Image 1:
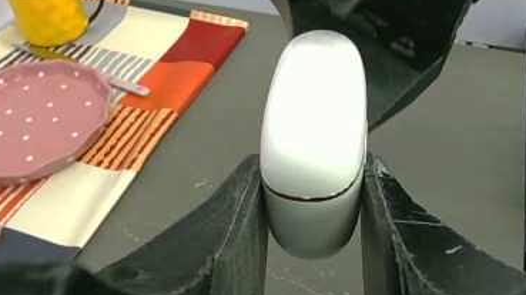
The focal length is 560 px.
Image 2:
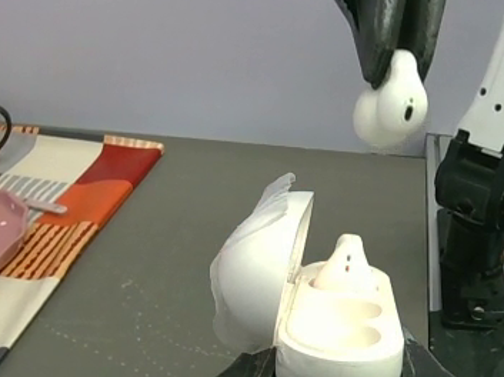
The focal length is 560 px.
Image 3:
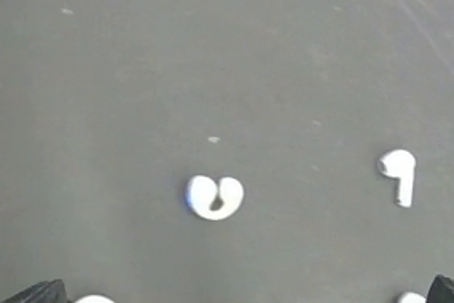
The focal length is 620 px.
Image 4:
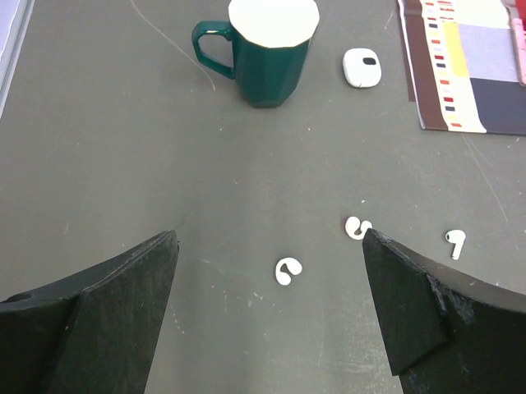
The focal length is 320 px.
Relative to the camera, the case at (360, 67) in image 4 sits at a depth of 39.9 centimetres.
